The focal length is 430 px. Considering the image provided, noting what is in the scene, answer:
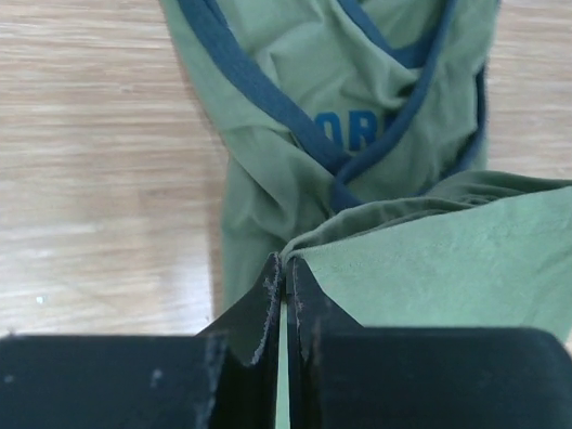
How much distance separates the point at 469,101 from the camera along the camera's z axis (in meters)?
0.279

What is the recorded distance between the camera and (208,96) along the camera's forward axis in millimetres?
247

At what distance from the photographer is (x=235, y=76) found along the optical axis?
0.790 feet

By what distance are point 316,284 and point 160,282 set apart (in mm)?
170

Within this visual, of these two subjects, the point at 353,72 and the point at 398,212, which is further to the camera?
the point at 353,72

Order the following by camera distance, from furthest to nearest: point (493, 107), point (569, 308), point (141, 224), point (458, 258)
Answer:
point (493, 107)
point (141, 224)
point (569, 308)
point (458, 258)

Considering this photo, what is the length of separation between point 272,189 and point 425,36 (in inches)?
5.83

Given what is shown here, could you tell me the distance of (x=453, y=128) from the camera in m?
0.281

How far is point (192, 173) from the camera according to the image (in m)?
0.258

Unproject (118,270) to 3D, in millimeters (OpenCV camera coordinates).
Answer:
(-99, 33, 254)

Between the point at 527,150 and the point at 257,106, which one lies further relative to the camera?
the point at 527,150

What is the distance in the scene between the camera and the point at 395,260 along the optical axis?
6.98 inches

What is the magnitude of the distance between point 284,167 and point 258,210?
0.030 meters

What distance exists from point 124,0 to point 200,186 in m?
0.112

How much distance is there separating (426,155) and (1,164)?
9.82 inches

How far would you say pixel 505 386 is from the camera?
0.103 ft

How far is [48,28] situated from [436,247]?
230mm

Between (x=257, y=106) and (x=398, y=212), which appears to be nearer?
(x=398, y=212)

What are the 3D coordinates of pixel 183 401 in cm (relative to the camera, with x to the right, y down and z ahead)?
(-0.7, 1.4, 3.1)

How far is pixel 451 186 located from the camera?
0.223m

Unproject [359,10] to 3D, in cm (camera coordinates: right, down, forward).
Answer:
(4.5, -12.7, 26.1)

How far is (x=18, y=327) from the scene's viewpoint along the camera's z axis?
0.807ft

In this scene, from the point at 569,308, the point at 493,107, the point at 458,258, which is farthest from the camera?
the point at 493,107
